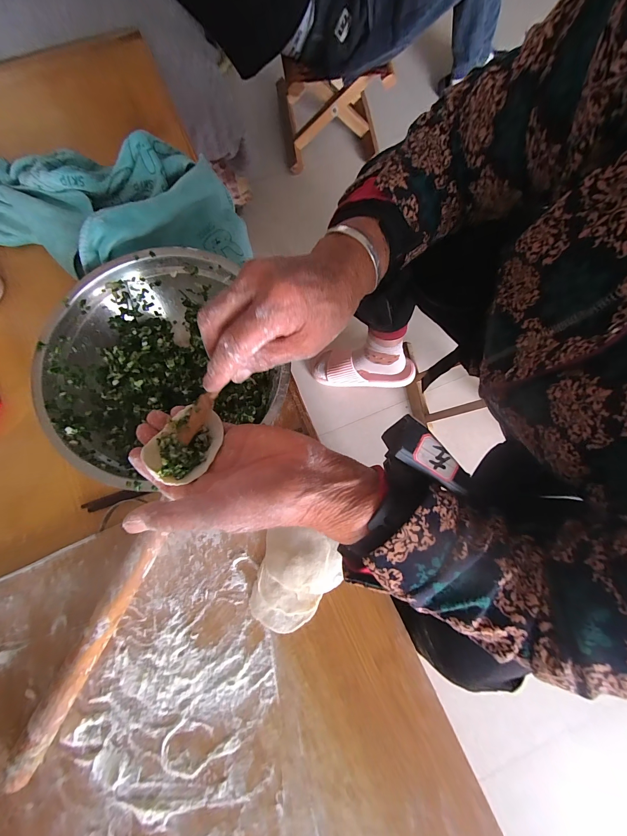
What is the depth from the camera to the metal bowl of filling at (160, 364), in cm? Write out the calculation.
Edges: (31, 390), (235, 276)
Physical size across the line of sight ≈ 25.0 cm
Apparent size = √((235 − 31)² + (390 − 276)²) = 234 px
Focal length ≈ 310 px
Depth = focal length × physical size ÷ apparent size = 310 × 25.0 ÷ 234 = 33.1 cm
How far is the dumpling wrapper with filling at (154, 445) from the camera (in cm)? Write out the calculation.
Edges: (154, 478), (218, 416)
Physical size across the line of sight ≈ 6.8 cm
Apparent size = √((218 − 154)² + (478 − 416)²) = 89 px
Depth = focal length × physical size ÷ apparent size = 310 × 6.8 ÷ 89 = 23.7 cm
